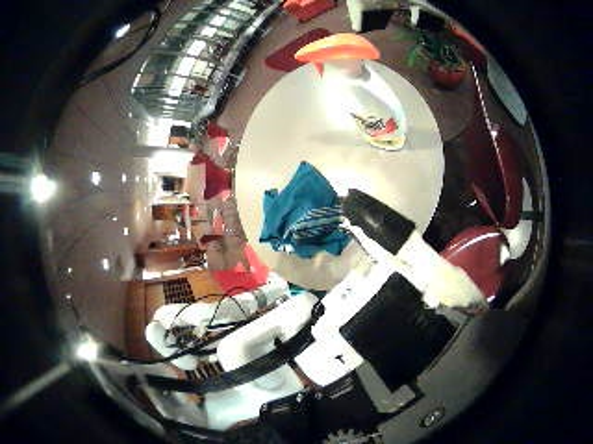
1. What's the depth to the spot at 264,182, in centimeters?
62.8 cm
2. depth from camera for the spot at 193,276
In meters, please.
3.476 m
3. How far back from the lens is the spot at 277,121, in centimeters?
55.3 cm
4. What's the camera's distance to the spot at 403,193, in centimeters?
26.5 cm
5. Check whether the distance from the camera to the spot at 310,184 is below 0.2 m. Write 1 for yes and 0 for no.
0
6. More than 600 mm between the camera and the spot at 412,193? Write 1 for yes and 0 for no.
0
